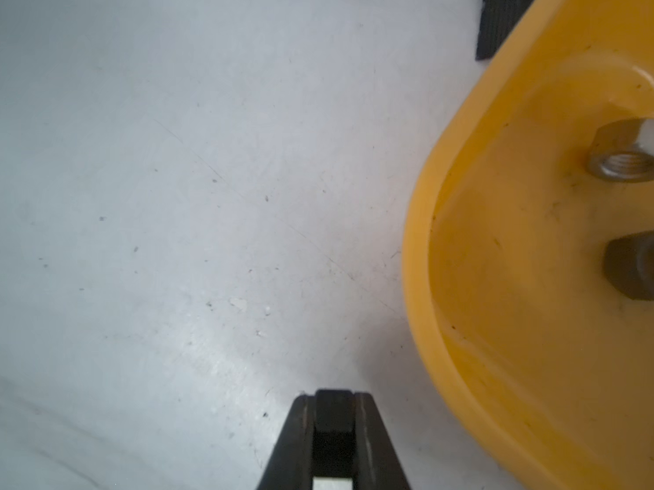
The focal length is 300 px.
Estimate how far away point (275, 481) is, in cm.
6.2
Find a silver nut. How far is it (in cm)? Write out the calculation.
Position in the image: (636, 147)
Endpoints: (635, 118), (635, 182)
Apparent size = 182 - 118 = 64 px
True size ≈ 2.4 cm
Distance = focal length * true size / apparent size = 300 * 2.4 / 64 = 11.2 cm
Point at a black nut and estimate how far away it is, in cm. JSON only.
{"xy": [651, 261], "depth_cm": 10.9}
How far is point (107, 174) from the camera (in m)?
0.147
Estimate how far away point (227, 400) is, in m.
0.132
